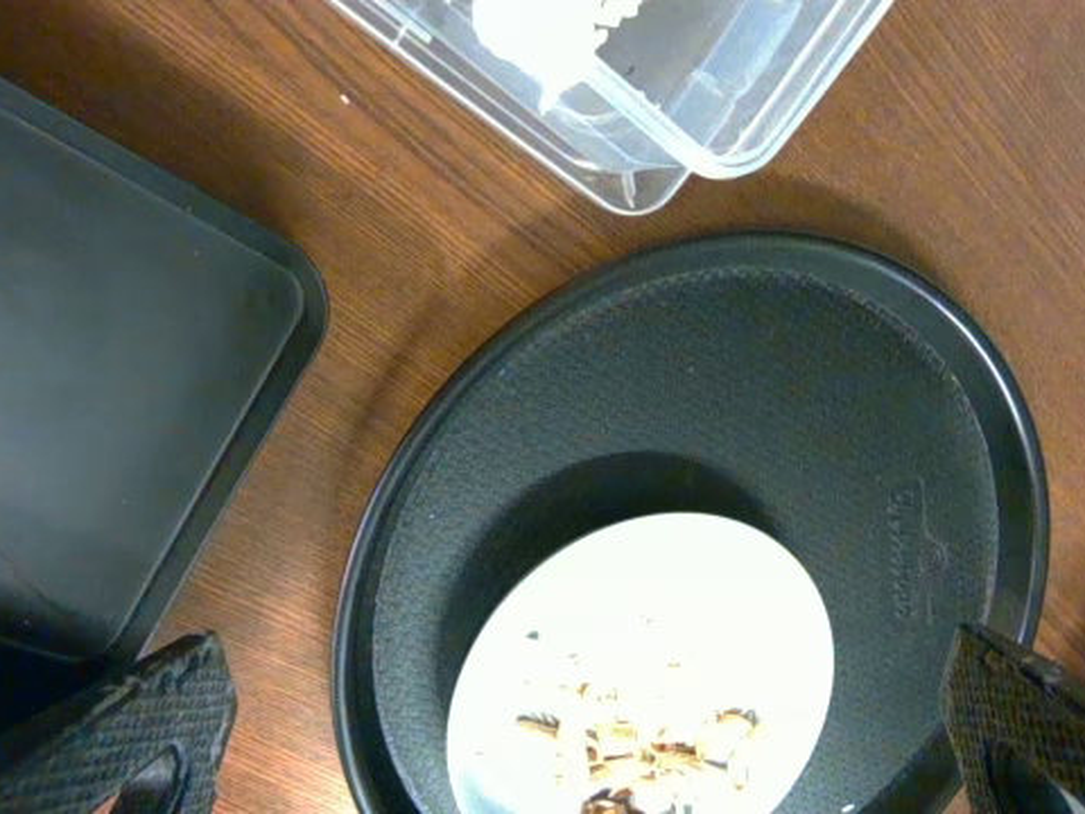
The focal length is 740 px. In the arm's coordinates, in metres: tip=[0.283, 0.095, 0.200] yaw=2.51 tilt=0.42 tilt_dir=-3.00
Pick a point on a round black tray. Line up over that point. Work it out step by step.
Round black tray: pixel (751, 380)
Spot straight below the gripper: (431, 410)
Error right in the image ≈ 0.145 m
Error up in the image ≈ 0.007 m
Image right, in the arm's axes = (cos(yaw), sin(yaw)) = (cos(2.51), sin(2.51)) = (-0.807, 0.590)
Image up, in the arm's axes = (-sin(yaw), cos(yaw)) = (-0.590, -0.807)
Move = error right × image right + error up × image up = 0.145 × (-0.807, 0.590) + 0.007 × (-0.590, -0.807) = (-0.121, 0.080) m
Goal = tip + move = (0.283, 0.095) + (-0.121, 0.080) = (0.162, 0.175) m
Distance to move = √((-0.121)² + 0.080²) = 0.145 m
Lined up before the move (within 0.02 m)? 0.145 ≥ 0.02, so no
